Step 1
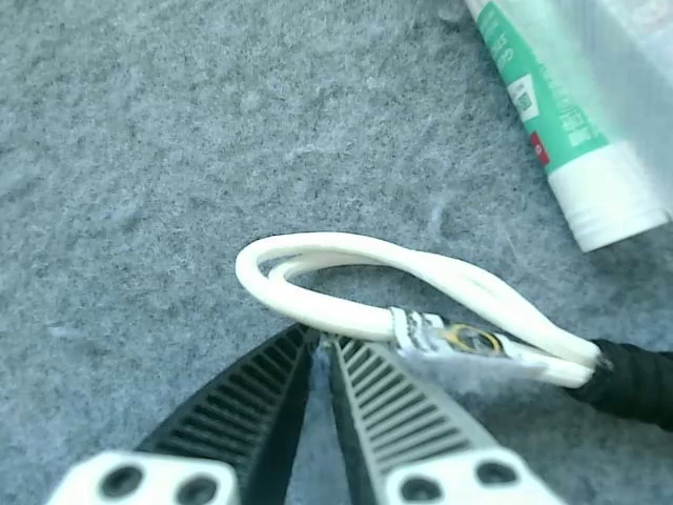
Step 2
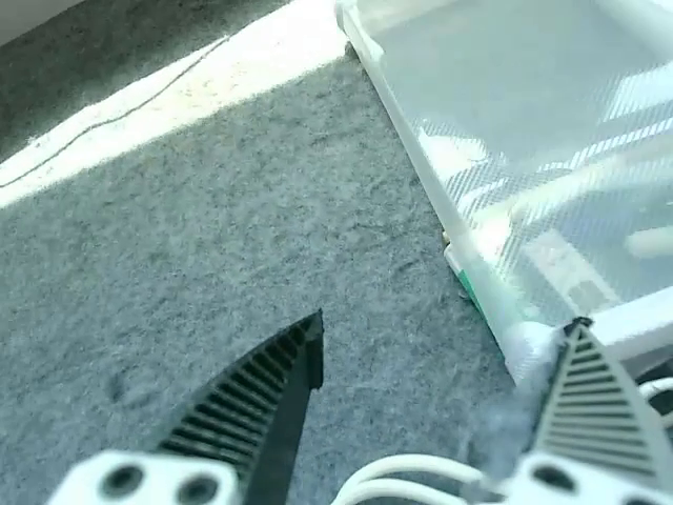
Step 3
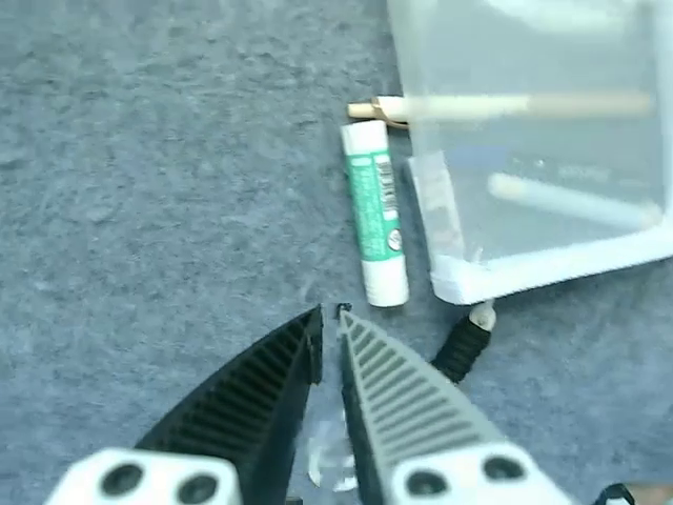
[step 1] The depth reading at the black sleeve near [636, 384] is 10.1 centimeters.
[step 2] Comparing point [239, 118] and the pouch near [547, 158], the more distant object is point [239, 118].
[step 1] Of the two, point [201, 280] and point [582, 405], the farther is point [201, 280].
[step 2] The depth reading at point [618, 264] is 18.7 centimeters.
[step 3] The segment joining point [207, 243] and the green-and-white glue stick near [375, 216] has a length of 8.2 centimeters.
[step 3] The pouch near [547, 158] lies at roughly 22.4 centimeters from the camera.
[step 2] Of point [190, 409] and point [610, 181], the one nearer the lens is point [190, 409].
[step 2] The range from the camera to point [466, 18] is 25.9 centimeters.
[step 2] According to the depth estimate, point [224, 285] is 23.4 centimeters from the camera.
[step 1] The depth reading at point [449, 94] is 13.8 centimeters.
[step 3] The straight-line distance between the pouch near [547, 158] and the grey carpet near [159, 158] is 18.1 centimeters.
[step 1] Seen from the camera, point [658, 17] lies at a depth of 11.4 centimeters.
